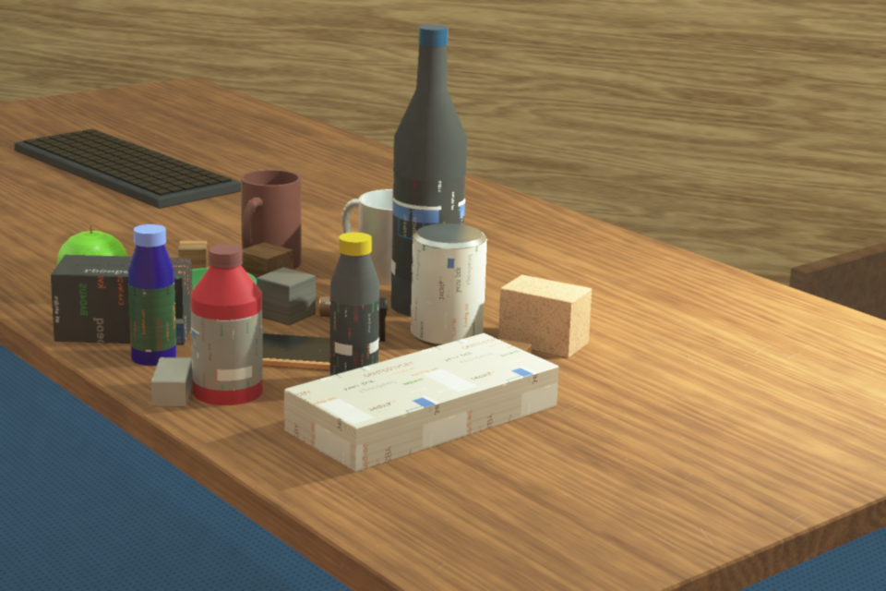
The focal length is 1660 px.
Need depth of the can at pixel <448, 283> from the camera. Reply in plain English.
The distance from the camera to the can at pixel <448, 283> comes out to 164 centimeters.
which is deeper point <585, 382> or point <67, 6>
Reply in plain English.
Between point <585, 382> and point <67, 6>, the more distant from the lens is point <67, 6>.
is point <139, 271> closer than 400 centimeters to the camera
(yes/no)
yes
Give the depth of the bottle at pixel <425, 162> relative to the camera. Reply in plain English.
The camera sees the bottle at pixel <425, 162> at a depth of 169 centimeters.
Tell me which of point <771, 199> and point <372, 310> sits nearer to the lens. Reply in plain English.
Checking point <771, 199> against point <372, 310>, the one with less depth is point <372, 310>.
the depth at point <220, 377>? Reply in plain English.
The camera sees point <220, 377> at a depth of 151 centimeters.
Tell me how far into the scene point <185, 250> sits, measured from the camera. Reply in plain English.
The camera sees point <185, 250> at a depth of 185 centimeters.
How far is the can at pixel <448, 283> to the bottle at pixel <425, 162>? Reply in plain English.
A straight line from the can at pixel <448, 283> to the bottle at pixel <425, 162> would be 13 centimeters long.
